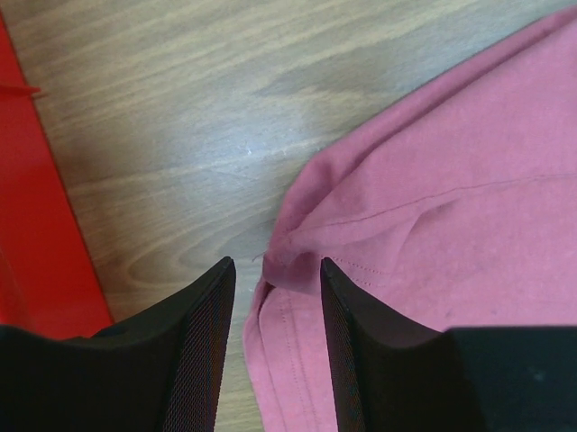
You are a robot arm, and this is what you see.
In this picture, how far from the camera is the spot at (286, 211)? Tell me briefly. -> The camera is separated from the spot at (286, 211) by 7.2 inches.
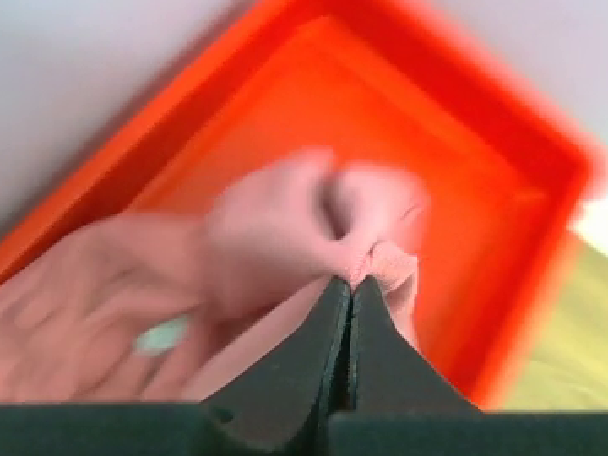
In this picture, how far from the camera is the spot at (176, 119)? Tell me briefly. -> The camera is separated from the spot at (176, 119) by 17.6 inches.
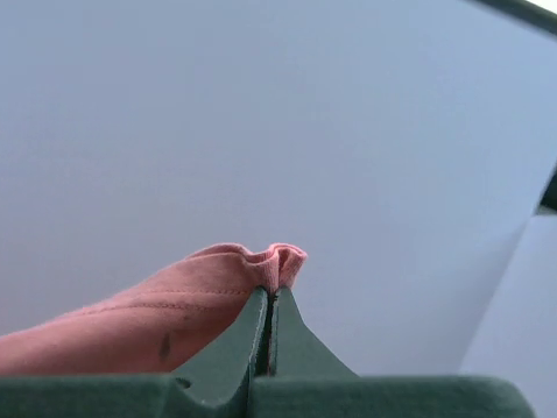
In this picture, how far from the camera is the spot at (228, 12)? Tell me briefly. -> The camera is separated from the spot at (228, 12) by 29.9 inches.
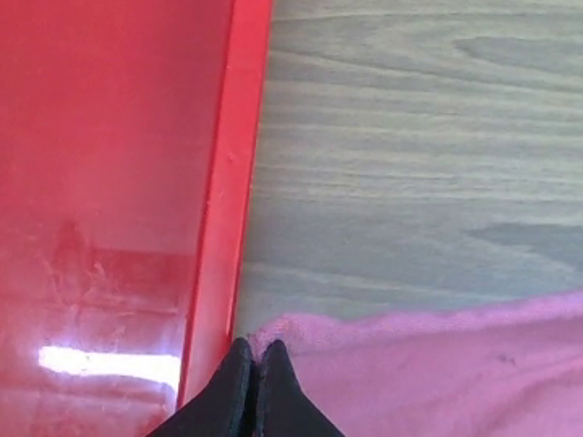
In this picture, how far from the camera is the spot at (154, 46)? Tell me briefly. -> The camera is separated from the spot at (154, 46) by 11.8 inches.
